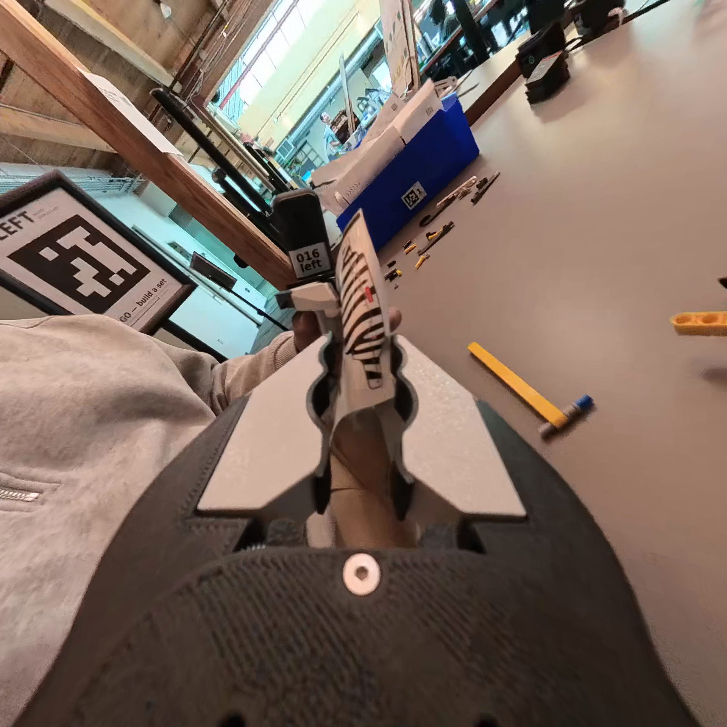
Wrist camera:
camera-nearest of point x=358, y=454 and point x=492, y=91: point x=358, y=454
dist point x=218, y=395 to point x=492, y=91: 877mm
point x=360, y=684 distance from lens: 39mm
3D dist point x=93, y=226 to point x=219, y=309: 4736mm
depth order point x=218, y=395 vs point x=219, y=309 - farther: point x=219, y=309
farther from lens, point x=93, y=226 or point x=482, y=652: point x=93, y=226
